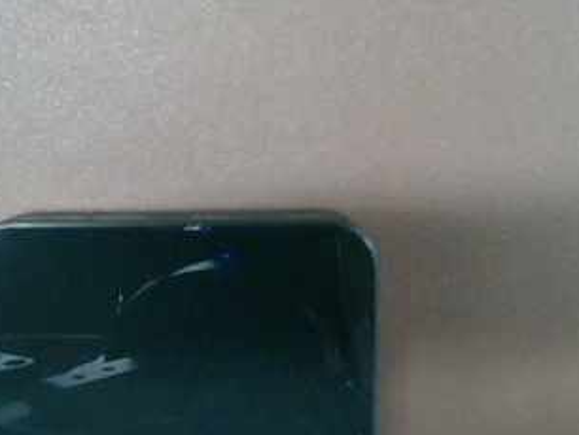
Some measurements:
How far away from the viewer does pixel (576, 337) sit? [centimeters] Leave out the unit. 14.5
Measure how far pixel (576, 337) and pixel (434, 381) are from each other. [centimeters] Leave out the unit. 2.9
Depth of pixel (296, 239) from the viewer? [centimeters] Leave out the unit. 12.6
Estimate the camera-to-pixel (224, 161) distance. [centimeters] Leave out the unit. 13.9
